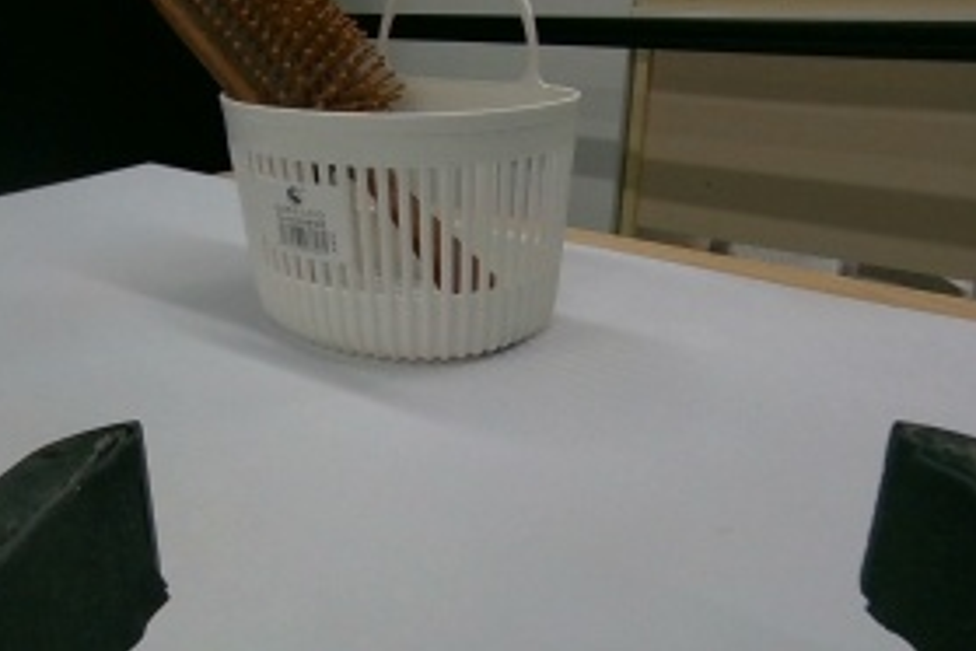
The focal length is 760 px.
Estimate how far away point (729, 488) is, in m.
0.24
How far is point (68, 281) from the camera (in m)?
0.42
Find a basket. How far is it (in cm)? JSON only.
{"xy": [400, 201], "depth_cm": 28.5}
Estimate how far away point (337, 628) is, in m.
0.19
